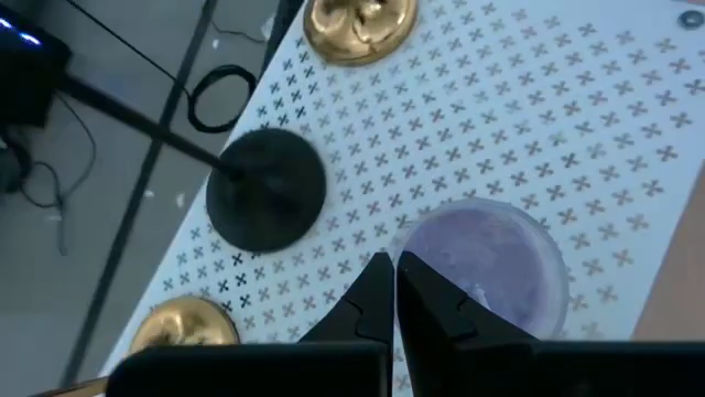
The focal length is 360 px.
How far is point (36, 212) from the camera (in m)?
1.64
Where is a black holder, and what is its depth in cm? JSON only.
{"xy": [267, 191], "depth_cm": 17.3}
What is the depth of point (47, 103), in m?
1.80
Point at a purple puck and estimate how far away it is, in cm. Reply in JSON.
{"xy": [485, 265], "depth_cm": 15.4}
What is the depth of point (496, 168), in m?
0.16
